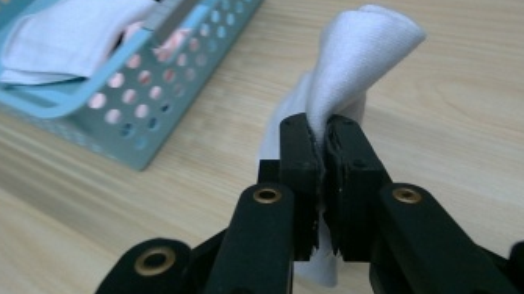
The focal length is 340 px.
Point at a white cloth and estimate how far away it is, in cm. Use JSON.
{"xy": [61, 39], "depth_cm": 28.8}
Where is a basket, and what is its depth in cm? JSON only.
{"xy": [114, 111], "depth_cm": 19.1}
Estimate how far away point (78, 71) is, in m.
0.27
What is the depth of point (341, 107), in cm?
11.5
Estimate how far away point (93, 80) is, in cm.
16.8
